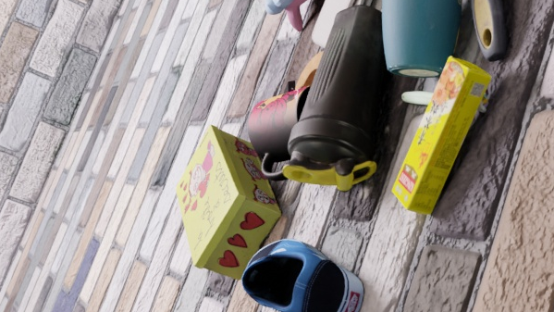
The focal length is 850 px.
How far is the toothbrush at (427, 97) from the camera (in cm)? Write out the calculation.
Opposite edges: (402, 101), (488, 101)
True size across the line of sight ~ 8.7 cm
Size in the image = 488 - 402 = 86 px
Depth = focal length * true size / size in the image = 850 * 8.7 / 86 = 86.0 cm
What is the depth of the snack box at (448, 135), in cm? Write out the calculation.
Opposite edges: (473, 63), (408, 210)
True size across the line of sight ~ 15.2 cm
Size in the image = sqrt((473 - 408)**2 + (210 - 63)**2) = 161 px
Depth = focal length * true size / size in the image = 850 * 15.2 / 161 = 80.2 cm
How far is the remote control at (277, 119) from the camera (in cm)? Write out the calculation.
Opposite edges: (289, 82), (266, 168)
True size across the line of sight ~ 12.2 cm
Size in the image = sqrt((289 - 266)**2 + (168 - 82)**2) = 89 px
Depth = focal length * true size / size in the image = 850 * 12.2 / 89 = 116.5 cm
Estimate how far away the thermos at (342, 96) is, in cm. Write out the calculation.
Opposite edges: (364, 5), (325, 184)
True size across the line of sight ~ 21.0 cm
Size in the image = sqrt((364 - 325)**2 + (184 - 5)**2) = 183 px
Depth = focal length * true size / size in the image = 850 * 21.0 / 183 = 97.5 cm
